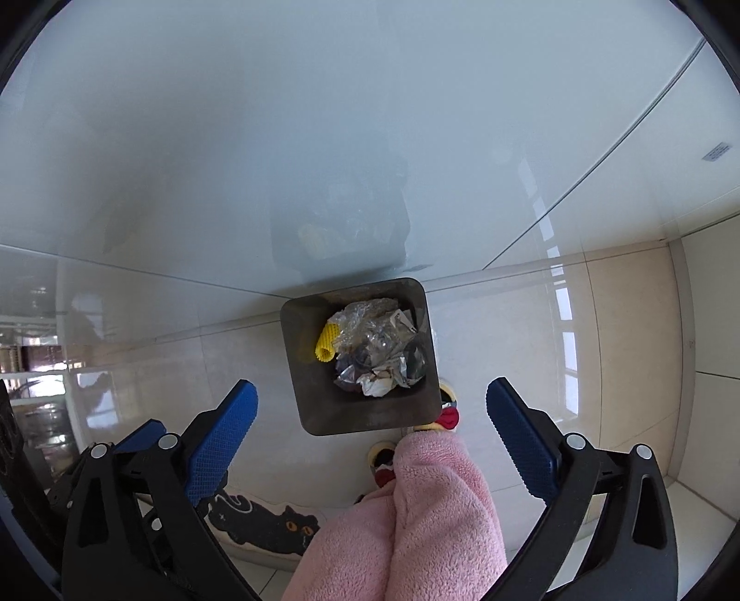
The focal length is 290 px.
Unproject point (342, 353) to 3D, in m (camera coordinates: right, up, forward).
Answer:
(-0.045, -0.085, 0.474)

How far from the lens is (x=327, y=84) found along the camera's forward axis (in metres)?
0.07

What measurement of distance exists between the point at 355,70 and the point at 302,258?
0.21m

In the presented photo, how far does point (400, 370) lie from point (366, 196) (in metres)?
0.32

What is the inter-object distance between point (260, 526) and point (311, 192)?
1.10 m

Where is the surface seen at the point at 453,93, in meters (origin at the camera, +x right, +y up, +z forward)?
(0.030, 0.075, 0.078)

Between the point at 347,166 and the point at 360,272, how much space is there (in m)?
0.26

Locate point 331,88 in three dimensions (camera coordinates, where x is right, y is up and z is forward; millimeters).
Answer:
(-12, 68, 71)

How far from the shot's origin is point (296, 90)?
0.07 m

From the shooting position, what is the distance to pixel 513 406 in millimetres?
82

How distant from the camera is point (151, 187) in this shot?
0.09m

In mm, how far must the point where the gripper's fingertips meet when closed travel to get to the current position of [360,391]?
365

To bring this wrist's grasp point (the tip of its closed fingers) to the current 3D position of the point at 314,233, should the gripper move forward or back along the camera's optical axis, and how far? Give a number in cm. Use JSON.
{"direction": "forward", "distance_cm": 7.9}

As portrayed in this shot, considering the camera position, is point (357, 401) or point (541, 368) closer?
point (357, 401)

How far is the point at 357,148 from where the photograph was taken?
10.9 centimetres

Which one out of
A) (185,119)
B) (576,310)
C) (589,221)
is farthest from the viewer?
(576,310)

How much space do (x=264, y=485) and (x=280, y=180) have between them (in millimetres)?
925

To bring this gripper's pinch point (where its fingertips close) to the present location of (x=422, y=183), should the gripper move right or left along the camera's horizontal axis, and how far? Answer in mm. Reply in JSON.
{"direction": "right", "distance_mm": 30}

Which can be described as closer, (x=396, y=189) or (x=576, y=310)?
(x=396, y=189)

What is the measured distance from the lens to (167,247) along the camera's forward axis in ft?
0.51

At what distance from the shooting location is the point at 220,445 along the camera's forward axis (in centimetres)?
7.5

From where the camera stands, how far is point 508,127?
9.9cm

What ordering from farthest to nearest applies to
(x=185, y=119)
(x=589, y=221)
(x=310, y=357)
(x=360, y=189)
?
(x=310, y=357) > (x=589, y=221) > (x=360, y=189) > (x=185, y=119)

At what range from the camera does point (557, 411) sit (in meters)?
0.59

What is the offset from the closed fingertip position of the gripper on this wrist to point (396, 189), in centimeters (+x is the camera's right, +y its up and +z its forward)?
(1.5, 10.4, 2.8)

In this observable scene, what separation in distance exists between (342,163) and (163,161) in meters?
0.08

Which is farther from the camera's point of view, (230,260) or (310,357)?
(310,357)
